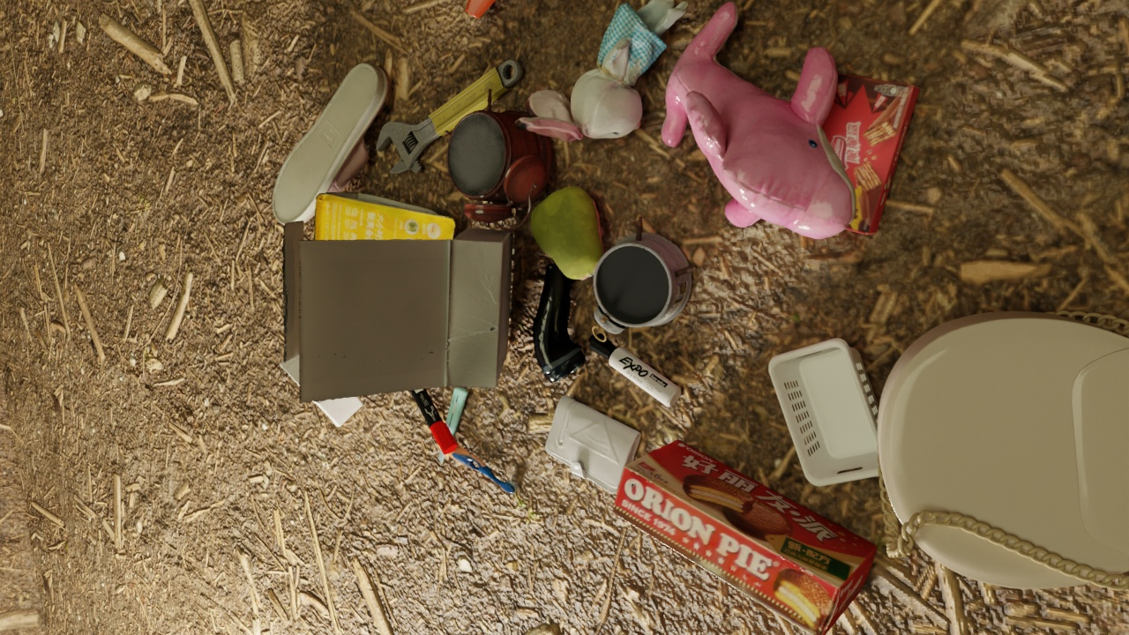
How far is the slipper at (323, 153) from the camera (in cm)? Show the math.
Edges: (376, 67), (277, 220)
Actual span parallel to the image plane ~ 26.1 cm
Apparent span = sqrt((376 - 277)**2 + (220 - 67)**2) = 182 px
Focal length ~ 810 px
Distance = focal length * actual span / apparent span = 810 * 26.1 / 182 = 116.2 cm
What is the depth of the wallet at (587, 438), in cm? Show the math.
Edges: (553, 418), (633, 459)
Actual span parallel to the image plane ~ 10.7 cm
Apparent span = sqrt((633 - 553)**2 + (459 - 418)**2) = 90 px
Distance = focal length * actual span / apparent span = 810 * 10.7 / 90 = 96.3 cm
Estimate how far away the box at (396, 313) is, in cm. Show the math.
Edges: (283, 311), (509, 311)
Actual span parallel to the image plane ~ 24.4 cm
Apparent span = 509 - 283 = 226 px
Distance = focal length * actual span / apparent span = 810 * 24.4 / 226 = 87.5 cm
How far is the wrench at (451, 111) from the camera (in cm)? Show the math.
Edges: (376, 151), (522, 74)
Actual span parallel to the image plane ~ 21.3 cm
Apparent span = sqrt((522 - 376)**2 + (151 - 74)**2) = 165 px
Distance = focal length * actual span / apparent span = 810 * 21.3 / 165 = 104.6 cm
